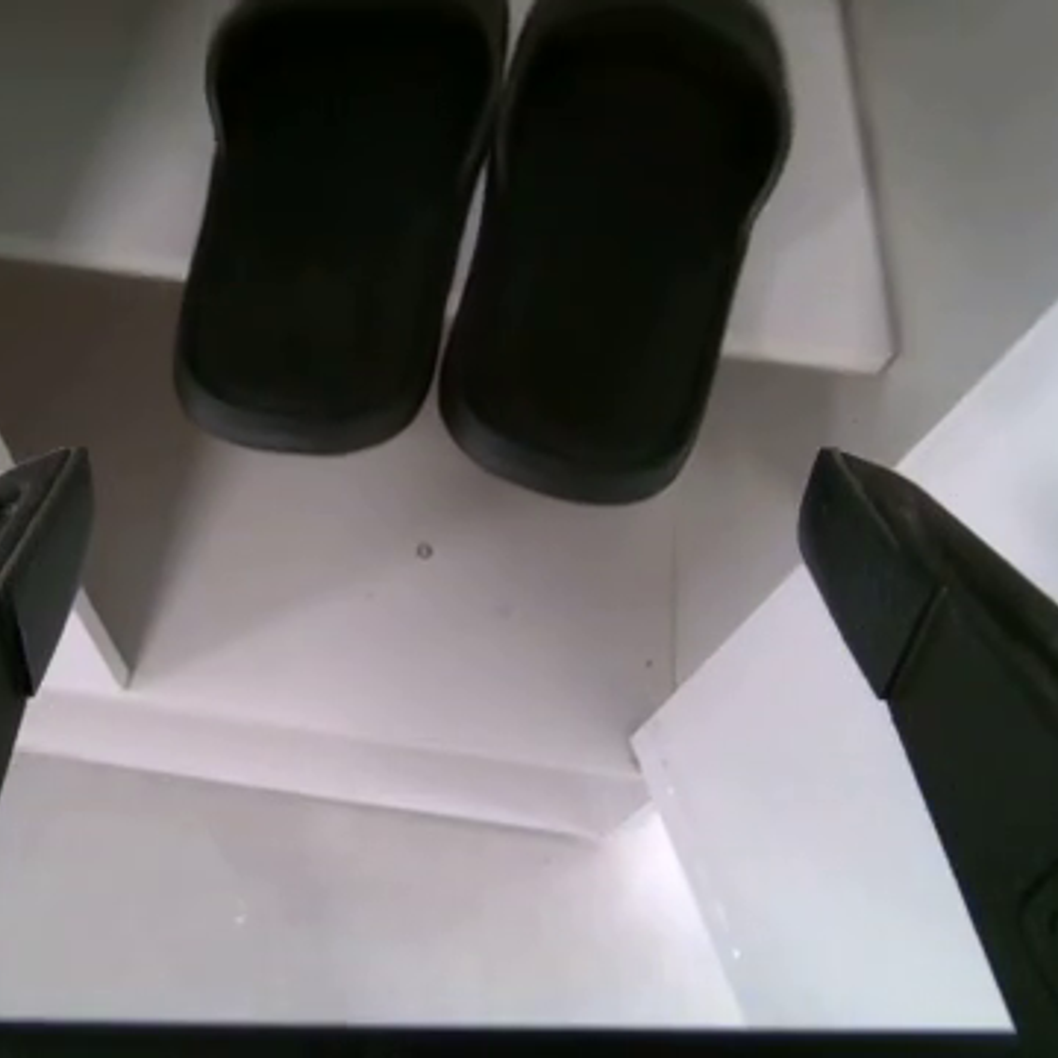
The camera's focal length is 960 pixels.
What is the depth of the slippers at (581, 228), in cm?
27.3
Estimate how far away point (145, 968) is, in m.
0.550
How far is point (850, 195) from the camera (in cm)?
31.1
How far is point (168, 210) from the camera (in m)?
0.292
